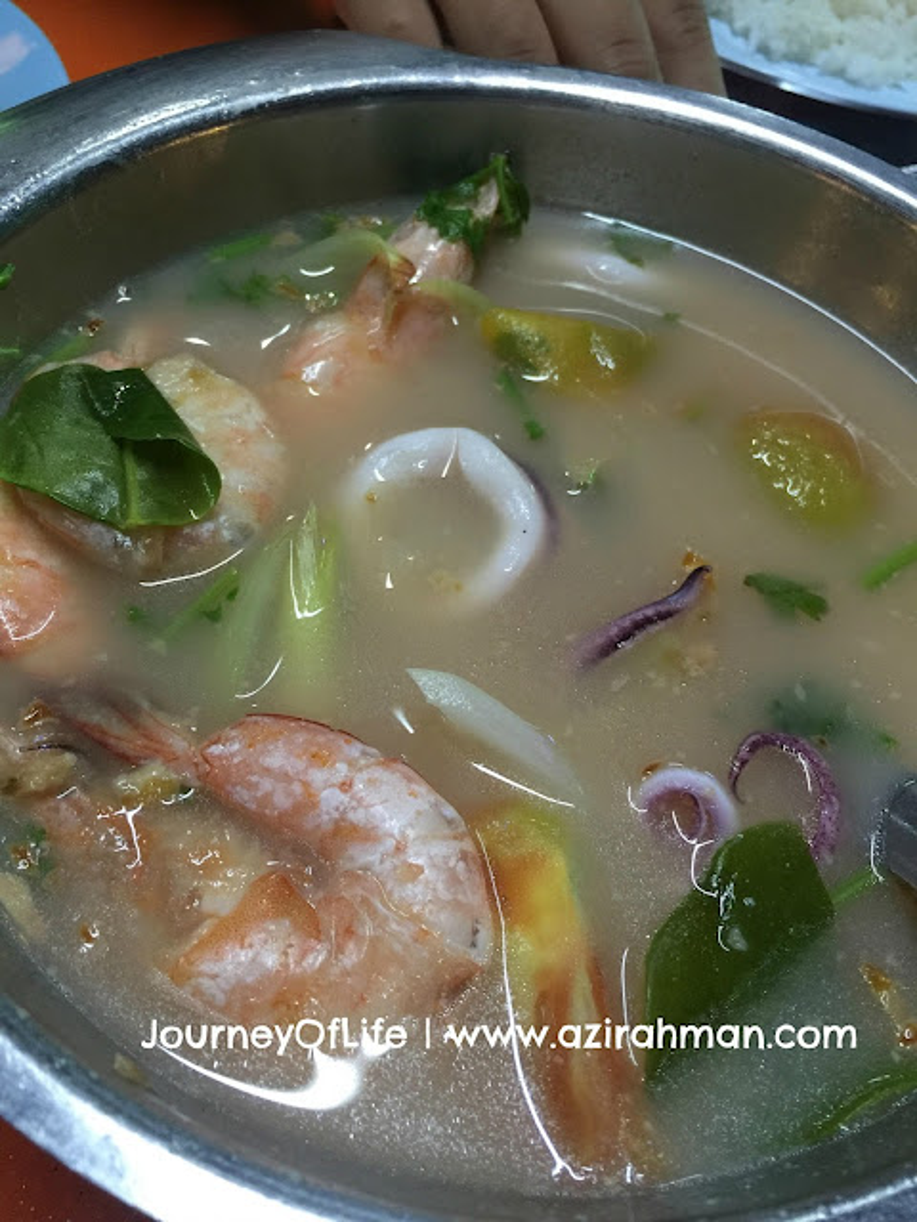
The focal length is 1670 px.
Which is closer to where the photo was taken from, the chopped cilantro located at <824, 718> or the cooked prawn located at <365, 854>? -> the cooked prawn
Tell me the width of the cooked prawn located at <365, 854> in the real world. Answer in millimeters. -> approx. 52mm
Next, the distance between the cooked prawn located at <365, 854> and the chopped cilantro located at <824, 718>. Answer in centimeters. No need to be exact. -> approx. 10cm
